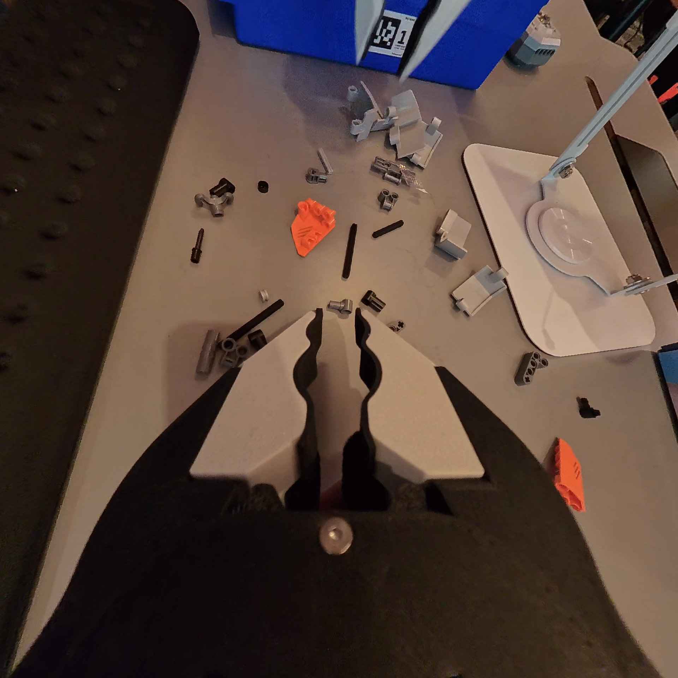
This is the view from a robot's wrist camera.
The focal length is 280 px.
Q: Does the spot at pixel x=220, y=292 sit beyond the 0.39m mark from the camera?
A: no
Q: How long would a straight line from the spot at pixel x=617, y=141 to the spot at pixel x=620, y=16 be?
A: ~0.604m
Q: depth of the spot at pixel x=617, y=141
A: ~0.394m
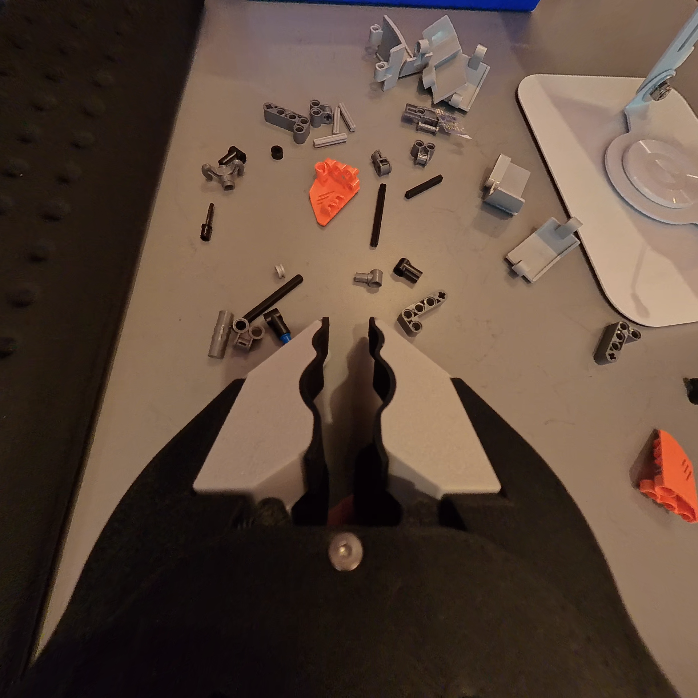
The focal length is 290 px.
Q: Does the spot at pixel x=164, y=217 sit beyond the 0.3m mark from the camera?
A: no
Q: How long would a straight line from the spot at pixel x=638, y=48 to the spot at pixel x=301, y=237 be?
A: ~0.397m
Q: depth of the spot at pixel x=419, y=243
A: ~0.185m
